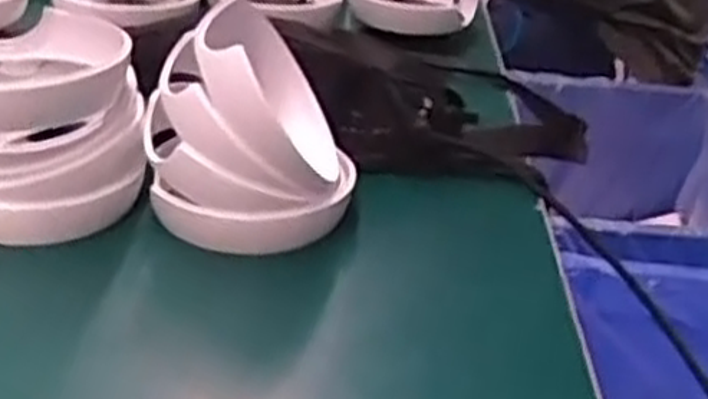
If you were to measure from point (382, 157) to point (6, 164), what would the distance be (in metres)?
0.22

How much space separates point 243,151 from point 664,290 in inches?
19.64

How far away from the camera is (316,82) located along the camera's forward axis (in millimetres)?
636

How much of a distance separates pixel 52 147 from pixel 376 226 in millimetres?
181

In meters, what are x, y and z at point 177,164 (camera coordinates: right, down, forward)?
(-0.093, -0.019, 0.540)

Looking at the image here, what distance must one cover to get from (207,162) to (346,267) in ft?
0.30

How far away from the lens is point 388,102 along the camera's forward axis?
638mm

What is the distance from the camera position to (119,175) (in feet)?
1.83

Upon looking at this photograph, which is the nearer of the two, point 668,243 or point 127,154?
point 127,154

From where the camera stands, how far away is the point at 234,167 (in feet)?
1.72

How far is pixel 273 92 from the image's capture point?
24.39 inches

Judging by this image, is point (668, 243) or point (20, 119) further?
point (668, 243)

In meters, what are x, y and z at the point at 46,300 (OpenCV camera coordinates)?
(-0.149, 0.049, 0.504)

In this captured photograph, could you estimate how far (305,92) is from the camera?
0.62m

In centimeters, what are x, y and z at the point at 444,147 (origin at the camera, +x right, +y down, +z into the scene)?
(5.8, -3.4, 65.3)

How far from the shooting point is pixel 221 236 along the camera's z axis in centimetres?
54.7

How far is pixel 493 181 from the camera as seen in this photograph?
642 mm

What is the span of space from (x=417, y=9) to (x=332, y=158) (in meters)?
0.33

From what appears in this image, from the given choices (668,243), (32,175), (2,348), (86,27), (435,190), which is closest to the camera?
(2,348)

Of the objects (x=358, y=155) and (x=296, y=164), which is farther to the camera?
(x=358, y=155)

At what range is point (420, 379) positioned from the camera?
47.4 centimetres

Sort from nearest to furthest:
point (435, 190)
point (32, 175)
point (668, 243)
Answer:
point (32, 175)
point (435, 190)
point (668, 243)

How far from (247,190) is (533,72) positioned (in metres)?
0.87
